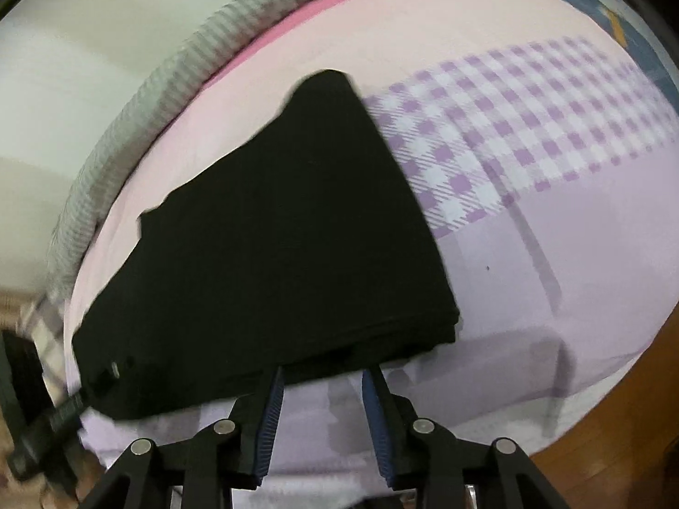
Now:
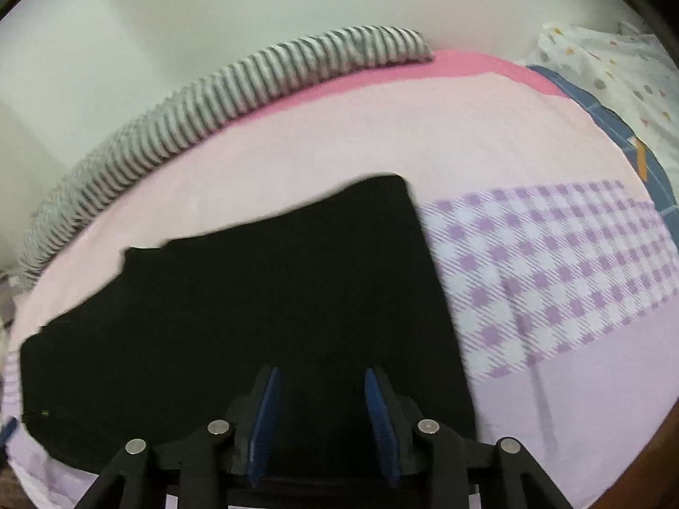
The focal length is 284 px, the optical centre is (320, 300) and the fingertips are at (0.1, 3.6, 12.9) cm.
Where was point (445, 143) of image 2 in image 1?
[392, 38]
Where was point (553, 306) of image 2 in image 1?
[522, 149]
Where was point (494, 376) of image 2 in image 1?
[471, 220]
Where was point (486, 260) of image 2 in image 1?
[443, 122]
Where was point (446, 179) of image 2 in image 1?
[397, 66]
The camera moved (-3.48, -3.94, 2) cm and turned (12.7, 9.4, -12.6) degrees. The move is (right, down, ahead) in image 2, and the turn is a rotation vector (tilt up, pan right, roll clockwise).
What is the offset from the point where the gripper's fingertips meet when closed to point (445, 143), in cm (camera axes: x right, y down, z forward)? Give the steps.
In image 1: (392, 38)
Lens distortion: too large to triangulate
Depth ≈ 21.7 cm
Right of the camera ≈ 11.7 cm
Down from the camera ≈ -14.7 cm
Offset = (right, down, depth) − fingertips = (11.7, -14.7, 21.7) − (0.1, 3.6, 12.9) = (11.6, -18.3, 8.8) cm
Between the fingers? no
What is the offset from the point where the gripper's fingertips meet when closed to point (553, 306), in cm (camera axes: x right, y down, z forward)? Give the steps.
In image 1: (522, 149)
Lens distortion: large, but it mostly cancels out here
With the camera's turn undone = (522, 149) rotated by (-12.7, -9.4, 12.6) degrees = (465, 266)
Disparity in x = 465 − 553 = -88 px
Pixels from centre = 465 − 320 = 145 px
Depth = (focal length × move right − pixels from centre × move ahead) ÷ disparity = (284 × (-3.48) − 145 × 2) ÷ (-88) = (-988.32 − 290) ÷ (-88) = -1278.32 ÷ (-88) = 14.5 cm
Right of the camera ≈ 15.8 cm
Down from the camera ≈ 0.4 cm
Offset = (right, down, depth) − fingertips = (15.8, 0.4, 14.5) − (0.1, 3.6, 12.9) = (15.7, -3.2, 1.6) cm
Between the fingers? no
